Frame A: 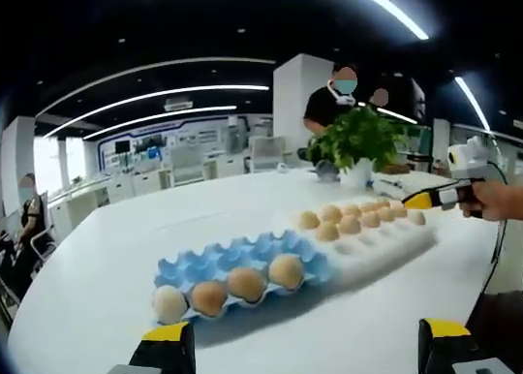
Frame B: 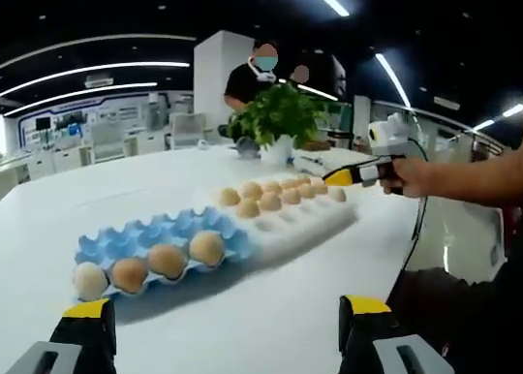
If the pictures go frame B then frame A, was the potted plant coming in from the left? Yes
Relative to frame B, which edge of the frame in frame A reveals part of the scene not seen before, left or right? Left
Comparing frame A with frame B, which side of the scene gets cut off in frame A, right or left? Right
